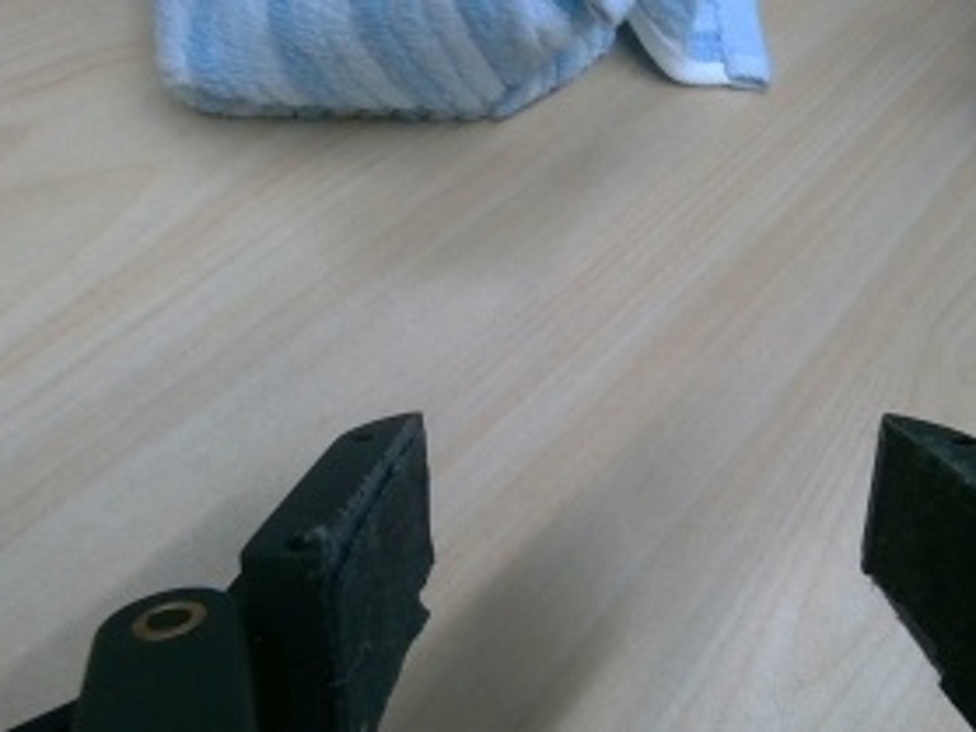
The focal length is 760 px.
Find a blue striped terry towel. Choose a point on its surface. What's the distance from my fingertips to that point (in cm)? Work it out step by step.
Where the fingertips would meet: pixel (649, 471), depth ≈ 11.4 cm
Blue striped terry towel: pixel (439, 61), depth ≈ 16.1 cm
Ahead = object depth − fingertip depth = 16.1 − 11.4 = 4.7 cm
Right of the fingertips ≈ -4.1 cm
Down from the fingertips ≈ -8.4 cm
Total distance = √(ahead² + right² + down²) = √(4.7² + (-4.1)² + (-8.4)²) = 10.5 cm
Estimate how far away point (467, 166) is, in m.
0.182
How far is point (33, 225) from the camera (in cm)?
14.7
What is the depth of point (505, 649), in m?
0.139
